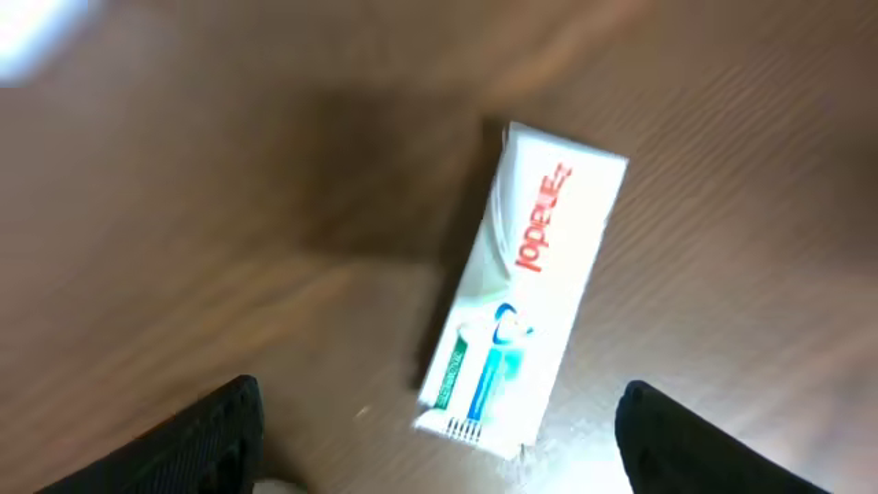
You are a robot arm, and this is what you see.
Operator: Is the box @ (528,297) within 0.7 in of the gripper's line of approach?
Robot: Nope
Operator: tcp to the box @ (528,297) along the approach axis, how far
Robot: 74 mm
